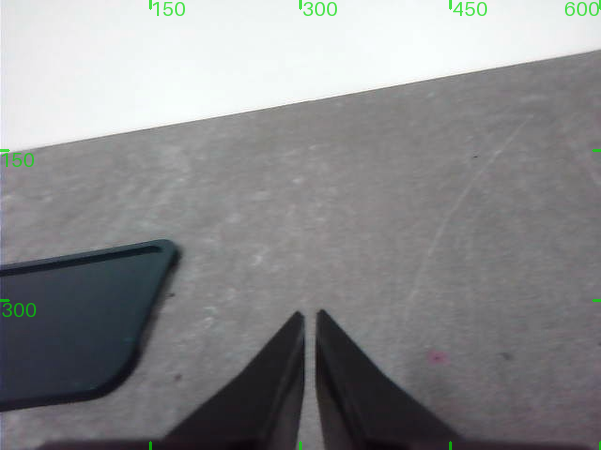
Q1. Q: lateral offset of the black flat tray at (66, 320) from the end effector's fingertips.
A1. I'd say 0.187 m left.

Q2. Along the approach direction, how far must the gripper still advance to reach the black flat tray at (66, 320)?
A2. Approximately 0.175 m.

